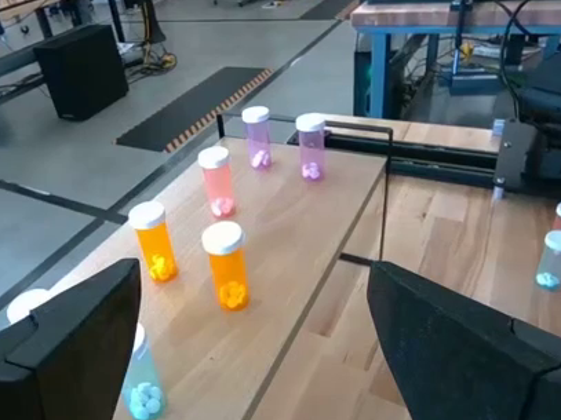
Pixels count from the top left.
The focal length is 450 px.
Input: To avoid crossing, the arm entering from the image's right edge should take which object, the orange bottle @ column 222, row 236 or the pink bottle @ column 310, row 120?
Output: the pink bottle
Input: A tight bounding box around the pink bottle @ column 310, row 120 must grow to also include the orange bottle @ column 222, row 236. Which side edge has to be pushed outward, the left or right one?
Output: left
